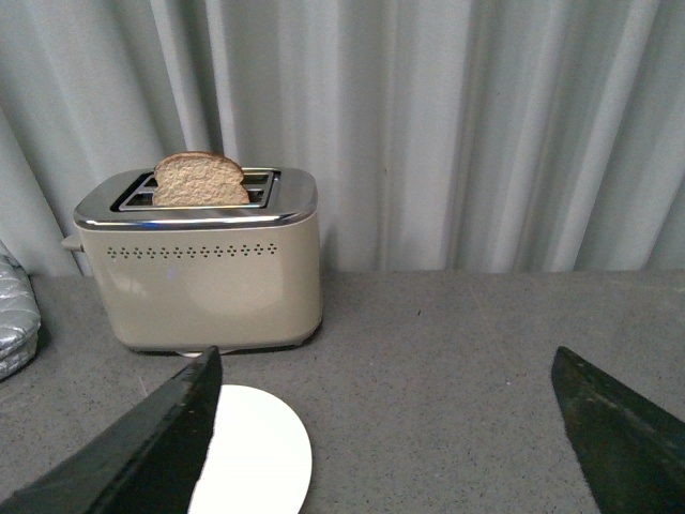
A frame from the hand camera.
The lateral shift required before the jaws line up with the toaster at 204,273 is 0.153 metres left.
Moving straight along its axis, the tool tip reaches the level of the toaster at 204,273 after 0.301 metres.
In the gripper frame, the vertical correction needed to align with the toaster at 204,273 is 0.162 metres down.
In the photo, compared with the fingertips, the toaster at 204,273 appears higher.
